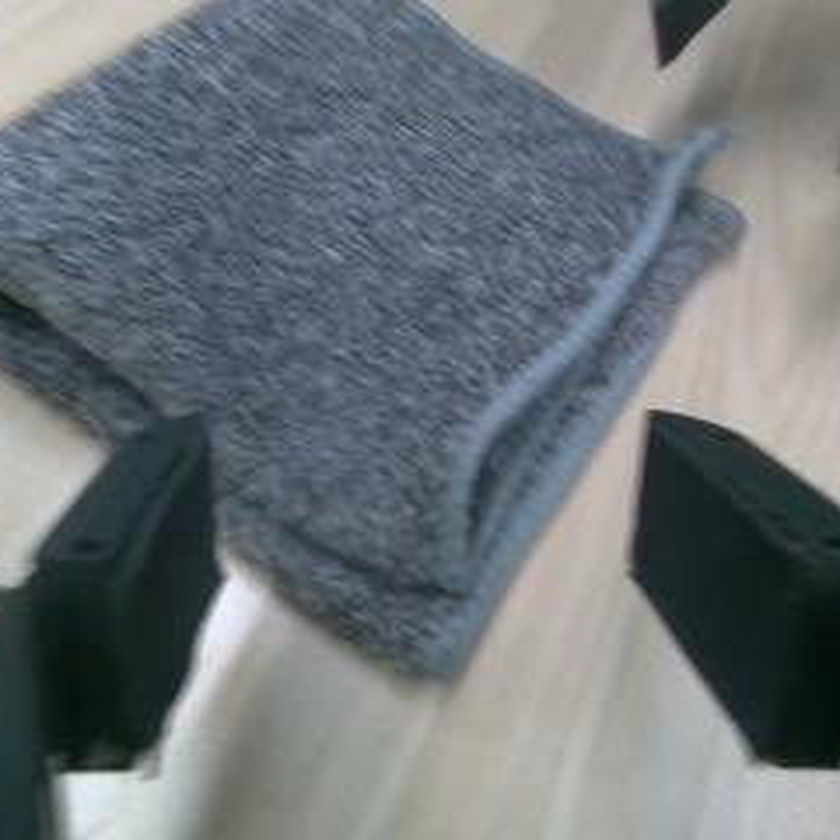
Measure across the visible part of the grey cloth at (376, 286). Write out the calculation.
True span ≈ 13.2 cm
Edges: (70, 89), (596, 429)
Span in the image = √((596 - 70)² + (429 - 89)²) = 626 px
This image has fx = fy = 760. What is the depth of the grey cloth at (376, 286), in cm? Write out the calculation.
Depth = focal length × true span / span in the image = 760 × 13.2 / 626 = 16.0 cm
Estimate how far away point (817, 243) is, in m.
0.206
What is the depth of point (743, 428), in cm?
17.0
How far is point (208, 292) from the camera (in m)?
0.149
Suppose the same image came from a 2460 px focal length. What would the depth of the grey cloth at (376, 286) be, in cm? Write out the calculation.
Depth = focal length × true span / span in the image = 2460 × 13.2 / 626 = 51.9 cm
